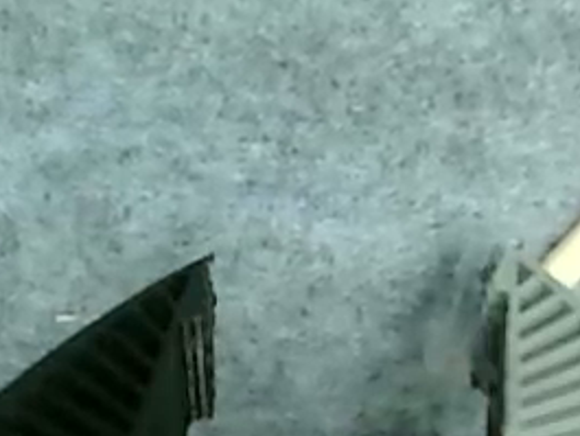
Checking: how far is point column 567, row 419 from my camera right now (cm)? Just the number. 9.6
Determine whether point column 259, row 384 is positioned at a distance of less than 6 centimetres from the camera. No
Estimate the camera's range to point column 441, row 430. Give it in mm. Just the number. 144
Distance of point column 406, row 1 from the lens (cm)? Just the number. 11.6
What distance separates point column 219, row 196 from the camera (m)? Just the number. 0.126
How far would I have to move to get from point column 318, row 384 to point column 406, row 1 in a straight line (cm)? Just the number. 5.5
